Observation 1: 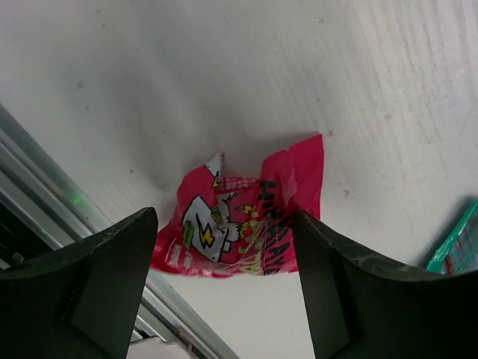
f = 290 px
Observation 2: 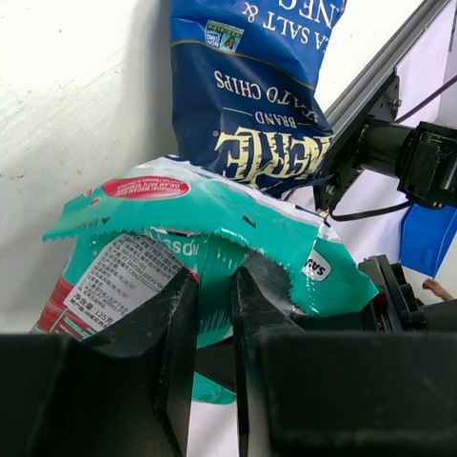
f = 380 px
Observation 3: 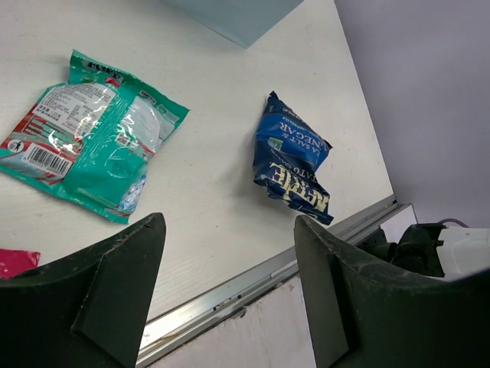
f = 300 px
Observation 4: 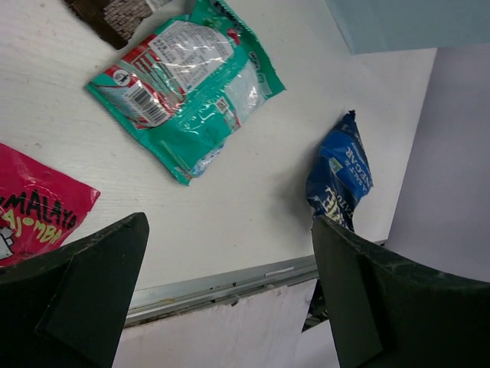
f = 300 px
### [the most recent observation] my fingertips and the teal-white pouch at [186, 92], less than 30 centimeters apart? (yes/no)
yes

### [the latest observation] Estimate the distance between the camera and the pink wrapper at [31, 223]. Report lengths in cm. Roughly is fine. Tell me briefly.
20 centimeters, roughly.

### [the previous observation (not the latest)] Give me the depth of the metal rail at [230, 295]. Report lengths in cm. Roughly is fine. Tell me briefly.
That's 39 centimeters.

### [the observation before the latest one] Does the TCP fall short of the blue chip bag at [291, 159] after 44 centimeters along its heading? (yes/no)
no

